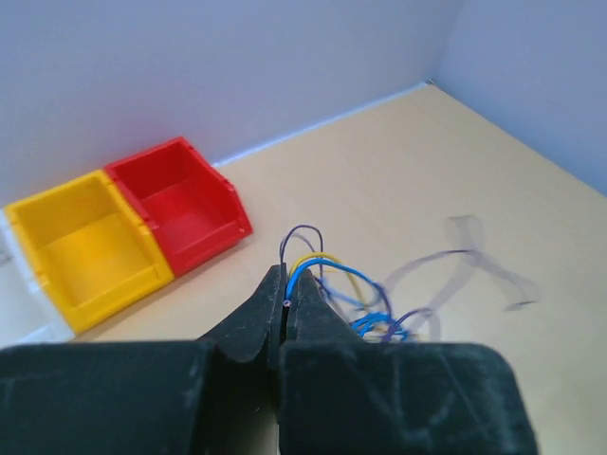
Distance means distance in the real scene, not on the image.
The distance separating the point at column 90, row 224 and the point at column 458, row 318 is roughly 0.527 m.
Measured in 3D, the distance from the point at column 546, row 373 to the point at column 33, row 245 is 0.631 m.
In the depth comparison of the point at column 90, row 224 and the point at column 33, row 245, the closer one is the point at column 33, row 245.
Between the point at column 458, row 318 and the point at column 255, row 219, the greater distance from the camera belongs to the point at column 255, row 219.
From where the picture was taken, the point at column 510, row 70 is about 0.714 m away.
From where the picture was taken, the point at column 546, row 373 is about 0.443 m away.
From the point at column 510, row 70 to the point at column 39, row 73 it is 0.769 m.
